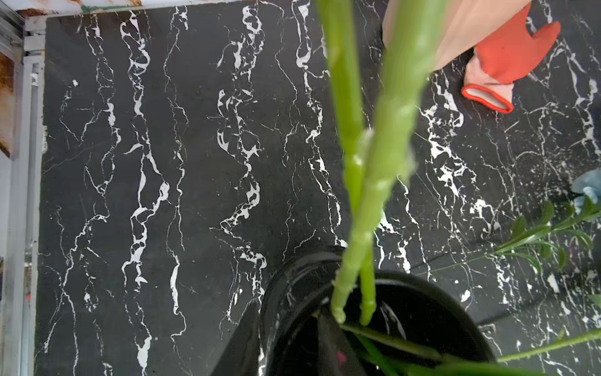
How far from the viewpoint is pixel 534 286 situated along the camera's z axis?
0.28 metres

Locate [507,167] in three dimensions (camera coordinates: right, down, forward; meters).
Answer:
(0.266, -0.025, 0.304)

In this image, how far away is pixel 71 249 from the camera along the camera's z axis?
9.29 inches

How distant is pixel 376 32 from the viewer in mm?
322

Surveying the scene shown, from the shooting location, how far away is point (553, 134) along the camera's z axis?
1.046 ft

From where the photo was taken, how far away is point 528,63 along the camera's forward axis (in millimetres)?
318

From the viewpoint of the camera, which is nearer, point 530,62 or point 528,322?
point 528,322

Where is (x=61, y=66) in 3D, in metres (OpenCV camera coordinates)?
(-0.302, -0.144, 0.269)

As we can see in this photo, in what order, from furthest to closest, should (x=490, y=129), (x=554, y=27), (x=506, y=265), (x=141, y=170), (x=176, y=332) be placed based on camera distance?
(x=554, y=27) > (x=490, y=129) > (x=506, y=265) > (x=141, y=170) > (x=176, y=332)

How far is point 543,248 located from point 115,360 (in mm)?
501

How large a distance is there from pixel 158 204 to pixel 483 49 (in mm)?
444

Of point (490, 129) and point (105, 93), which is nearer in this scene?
point (105, 93)

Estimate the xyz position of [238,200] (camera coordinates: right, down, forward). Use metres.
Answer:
(-0.074, 0.014, 0.262)

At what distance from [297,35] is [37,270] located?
0.40 m

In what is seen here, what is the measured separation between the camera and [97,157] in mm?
255

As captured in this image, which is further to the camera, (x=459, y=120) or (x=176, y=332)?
(x=459, y=120)

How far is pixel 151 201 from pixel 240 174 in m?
0.10

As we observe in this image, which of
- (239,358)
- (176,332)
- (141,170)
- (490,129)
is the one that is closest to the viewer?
(239,358)

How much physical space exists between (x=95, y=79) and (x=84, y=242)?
18.8 centimetres

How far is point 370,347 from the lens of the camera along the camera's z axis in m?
0.09

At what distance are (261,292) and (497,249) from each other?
287 millimetres

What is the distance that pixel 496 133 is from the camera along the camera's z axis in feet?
1.02

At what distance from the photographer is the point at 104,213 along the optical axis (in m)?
0.25
